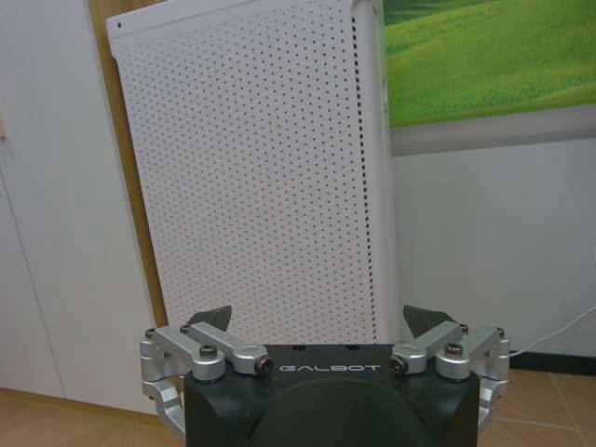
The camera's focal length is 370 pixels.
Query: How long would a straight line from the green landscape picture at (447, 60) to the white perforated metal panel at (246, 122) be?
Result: 64.3 cm
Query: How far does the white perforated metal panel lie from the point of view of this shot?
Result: 72.8 cm
